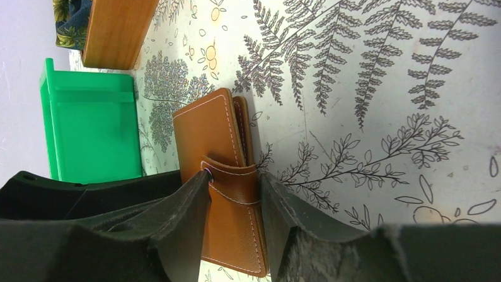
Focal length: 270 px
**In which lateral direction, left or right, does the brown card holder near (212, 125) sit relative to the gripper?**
left

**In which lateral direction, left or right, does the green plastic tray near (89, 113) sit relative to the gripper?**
left

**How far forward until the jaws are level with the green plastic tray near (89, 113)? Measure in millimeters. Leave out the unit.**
112

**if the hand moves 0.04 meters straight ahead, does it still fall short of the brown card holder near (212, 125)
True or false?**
False.

